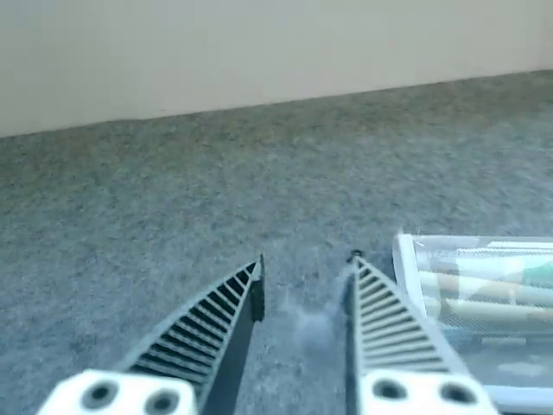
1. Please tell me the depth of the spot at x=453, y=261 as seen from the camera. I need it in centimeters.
Around 30.9 centimeters.
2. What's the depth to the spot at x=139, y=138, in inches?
Around 18.2 inches.
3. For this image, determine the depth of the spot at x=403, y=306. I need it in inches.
Around 4.0 inches.
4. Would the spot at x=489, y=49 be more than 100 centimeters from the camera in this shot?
No.
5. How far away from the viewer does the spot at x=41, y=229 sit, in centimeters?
Around 35.9 centimeters.
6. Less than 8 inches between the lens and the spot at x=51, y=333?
No.
